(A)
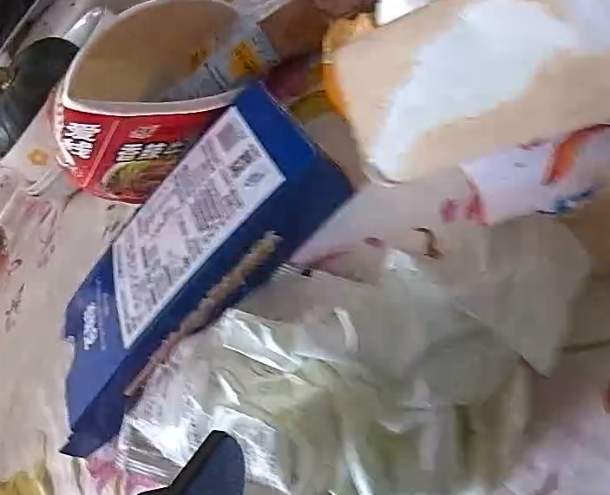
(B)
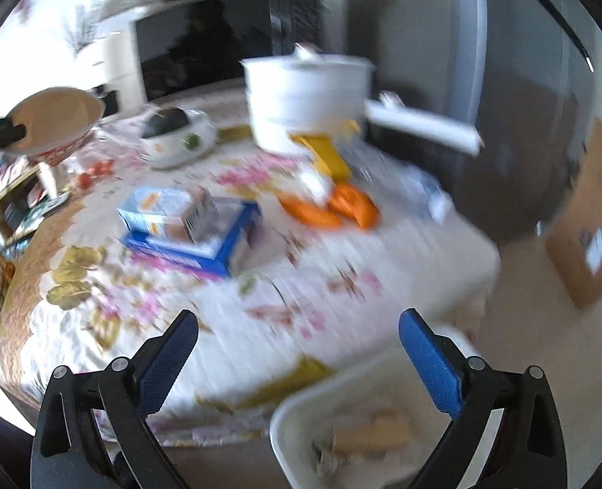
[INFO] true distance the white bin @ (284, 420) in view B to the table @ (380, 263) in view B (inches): 7
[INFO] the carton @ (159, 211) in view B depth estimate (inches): 9
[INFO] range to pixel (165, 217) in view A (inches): 9
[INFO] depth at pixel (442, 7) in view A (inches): 4
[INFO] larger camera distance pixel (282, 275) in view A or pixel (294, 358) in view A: pixel (282, 275) in view A
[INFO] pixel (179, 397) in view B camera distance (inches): 6
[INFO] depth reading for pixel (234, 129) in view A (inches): 9
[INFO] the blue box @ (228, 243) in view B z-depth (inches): 9
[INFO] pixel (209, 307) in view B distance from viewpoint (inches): 8
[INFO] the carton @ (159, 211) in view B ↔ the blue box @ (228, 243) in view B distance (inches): 3
